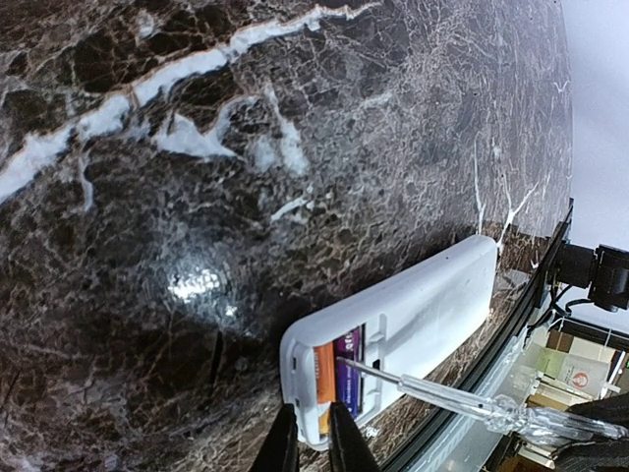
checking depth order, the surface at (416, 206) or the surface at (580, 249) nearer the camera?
The nearer one is the surface at (416, 206).
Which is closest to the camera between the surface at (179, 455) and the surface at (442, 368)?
The surface at (179, 455) sits closer.
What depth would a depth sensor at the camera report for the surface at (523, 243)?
The camera is 27.6 cm from the surface at (523, 243).
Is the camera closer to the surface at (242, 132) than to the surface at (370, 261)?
Yes
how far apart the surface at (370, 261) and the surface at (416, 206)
Approximately 3.4 cm.
